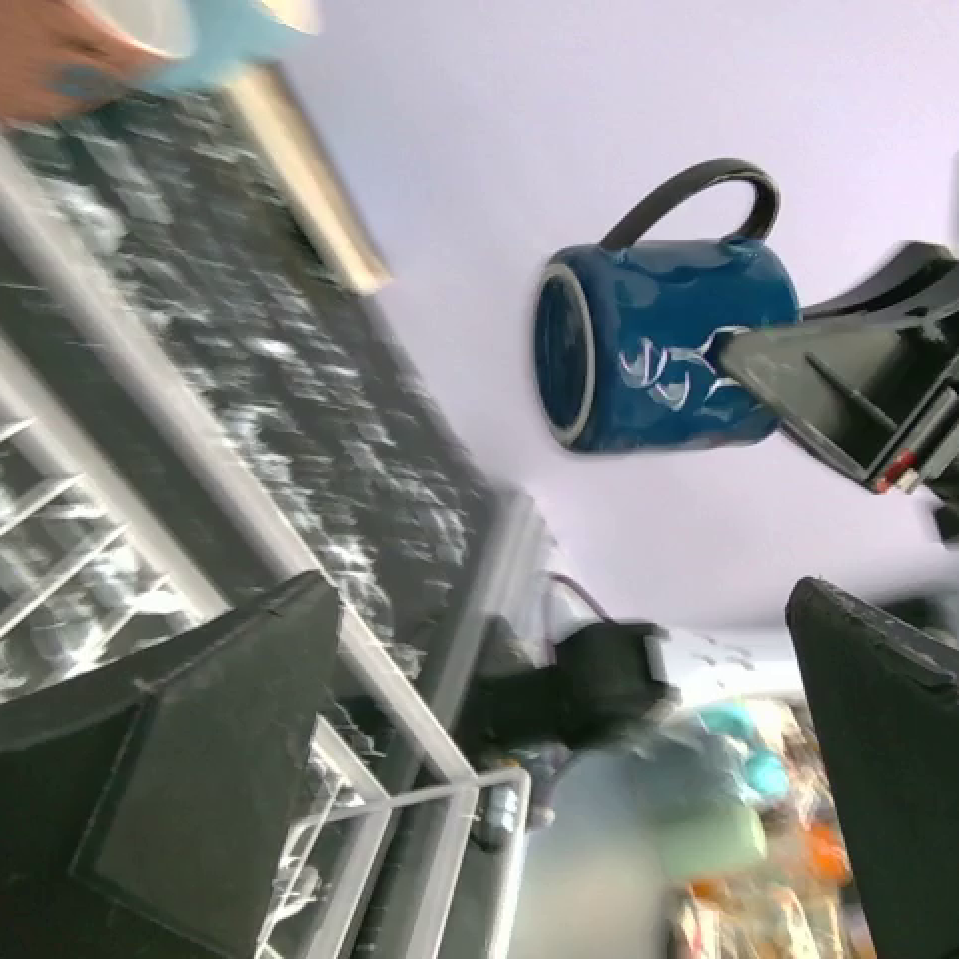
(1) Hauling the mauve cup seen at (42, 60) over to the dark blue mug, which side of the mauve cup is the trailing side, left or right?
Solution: Left.
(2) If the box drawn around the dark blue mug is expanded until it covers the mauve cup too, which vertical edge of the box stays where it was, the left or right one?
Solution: Right.
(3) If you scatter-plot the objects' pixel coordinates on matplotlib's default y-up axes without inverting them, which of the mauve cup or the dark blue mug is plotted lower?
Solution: The mauve cup.
